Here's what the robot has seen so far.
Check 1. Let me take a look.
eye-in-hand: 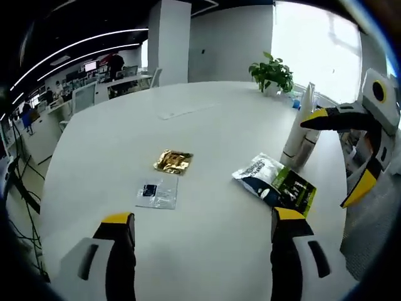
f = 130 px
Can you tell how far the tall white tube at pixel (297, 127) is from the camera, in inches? 7.8
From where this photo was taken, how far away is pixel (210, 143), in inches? 12.3
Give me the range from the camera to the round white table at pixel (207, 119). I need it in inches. 16.6
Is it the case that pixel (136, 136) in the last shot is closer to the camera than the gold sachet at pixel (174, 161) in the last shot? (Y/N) N.
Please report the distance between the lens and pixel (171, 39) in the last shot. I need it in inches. 77.8
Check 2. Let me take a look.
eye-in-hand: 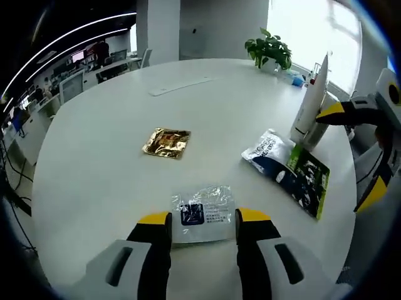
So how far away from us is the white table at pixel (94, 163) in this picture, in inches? 6.6
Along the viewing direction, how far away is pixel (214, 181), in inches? 6.4
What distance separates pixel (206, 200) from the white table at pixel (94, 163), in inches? 7.6
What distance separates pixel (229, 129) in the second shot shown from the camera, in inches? 9.3
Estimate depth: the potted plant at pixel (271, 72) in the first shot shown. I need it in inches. 29.1
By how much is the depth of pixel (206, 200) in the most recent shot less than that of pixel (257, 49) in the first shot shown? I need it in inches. 67.0
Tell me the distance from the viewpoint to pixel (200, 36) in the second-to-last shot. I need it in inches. 96.6
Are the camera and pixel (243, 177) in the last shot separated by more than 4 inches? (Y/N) Y.
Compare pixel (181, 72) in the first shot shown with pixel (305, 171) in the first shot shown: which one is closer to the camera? pixel (305, 171) in the first shot shown
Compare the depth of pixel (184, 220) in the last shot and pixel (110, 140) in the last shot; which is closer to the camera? pixel (184, 220) in the last shot
